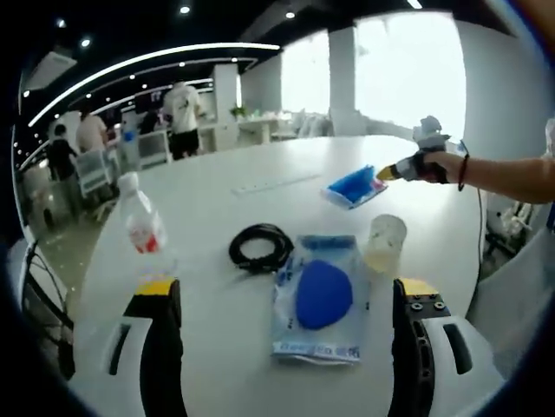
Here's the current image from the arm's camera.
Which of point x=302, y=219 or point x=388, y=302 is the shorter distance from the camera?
point x=388, y=302
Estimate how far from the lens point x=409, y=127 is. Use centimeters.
179.9
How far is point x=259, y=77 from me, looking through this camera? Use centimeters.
469.7
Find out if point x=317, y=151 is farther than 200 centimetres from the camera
No.
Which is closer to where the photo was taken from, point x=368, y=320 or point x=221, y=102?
point x=368, y=320
